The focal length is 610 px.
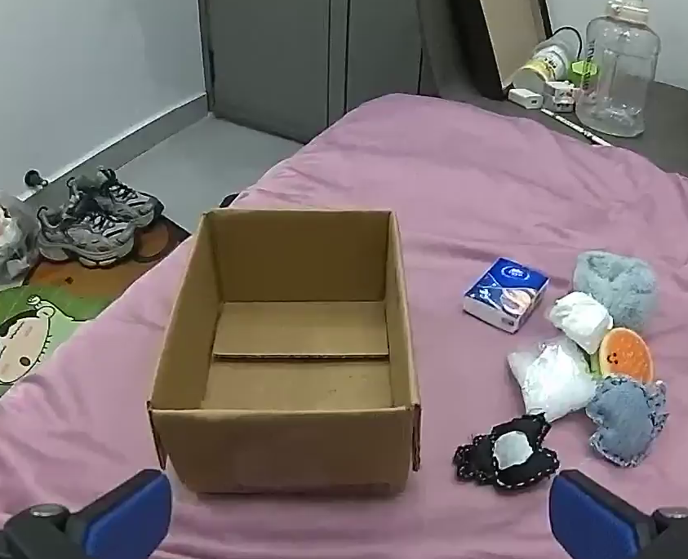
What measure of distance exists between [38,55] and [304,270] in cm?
117.1

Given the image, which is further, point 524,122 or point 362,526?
point 524,122

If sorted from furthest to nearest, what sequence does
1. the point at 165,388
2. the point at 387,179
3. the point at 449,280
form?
the point at 387,179
the point at 449,280
the point at 165,388

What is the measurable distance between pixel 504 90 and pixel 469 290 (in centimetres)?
56.0

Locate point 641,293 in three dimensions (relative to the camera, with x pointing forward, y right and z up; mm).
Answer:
(448, 238, -8)

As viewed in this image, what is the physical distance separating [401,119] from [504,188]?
0.195m

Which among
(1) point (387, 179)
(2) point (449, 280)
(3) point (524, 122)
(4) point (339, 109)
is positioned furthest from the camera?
(4) point (339, 109)

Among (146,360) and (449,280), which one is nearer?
(146,360)

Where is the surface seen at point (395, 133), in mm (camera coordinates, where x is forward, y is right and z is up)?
(753, 64, 185)

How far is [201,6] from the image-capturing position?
5.377 ft

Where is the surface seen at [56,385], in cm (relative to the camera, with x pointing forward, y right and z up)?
(45.2, -23.5, -8.2)

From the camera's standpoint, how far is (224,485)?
36.8 cm

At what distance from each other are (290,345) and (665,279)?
0.372 meters

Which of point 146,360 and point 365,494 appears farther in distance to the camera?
point 146,360

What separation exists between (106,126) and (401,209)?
119.9 cm

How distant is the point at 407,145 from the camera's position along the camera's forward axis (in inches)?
28.70

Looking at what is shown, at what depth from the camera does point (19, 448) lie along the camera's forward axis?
0.402 metres

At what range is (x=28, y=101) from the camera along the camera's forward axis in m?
1.292

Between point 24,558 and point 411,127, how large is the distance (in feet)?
2.439

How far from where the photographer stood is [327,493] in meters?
0.382

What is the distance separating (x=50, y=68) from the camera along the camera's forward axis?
1309 mm

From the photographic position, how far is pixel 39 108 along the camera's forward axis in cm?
132.6

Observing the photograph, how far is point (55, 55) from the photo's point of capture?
1309 mm
